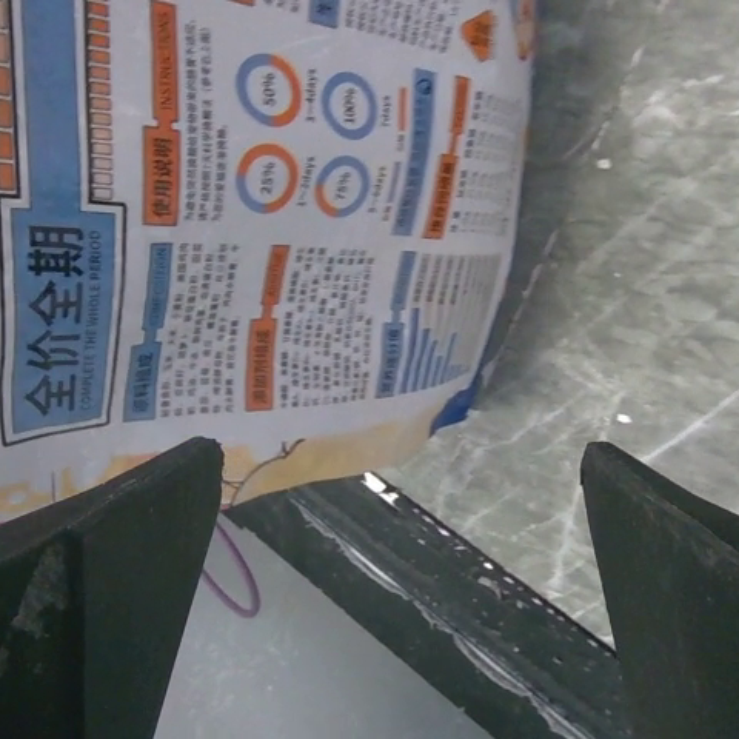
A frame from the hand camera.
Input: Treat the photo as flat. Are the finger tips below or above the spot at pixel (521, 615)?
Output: above
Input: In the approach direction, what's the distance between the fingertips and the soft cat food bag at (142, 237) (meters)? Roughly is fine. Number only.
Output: 0.09
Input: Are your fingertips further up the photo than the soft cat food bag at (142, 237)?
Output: no
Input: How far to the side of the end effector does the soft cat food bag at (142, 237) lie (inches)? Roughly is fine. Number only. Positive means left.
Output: 3
